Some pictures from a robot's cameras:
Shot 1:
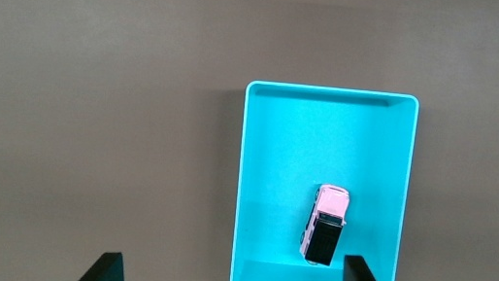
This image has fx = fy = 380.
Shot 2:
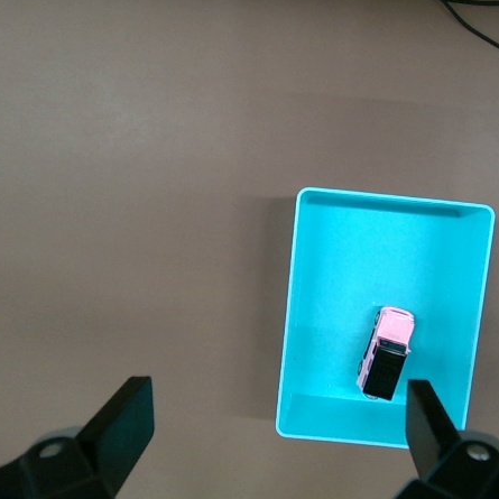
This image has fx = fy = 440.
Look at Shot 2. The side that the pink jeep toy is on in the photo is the right.
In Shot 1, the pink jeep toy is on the right.
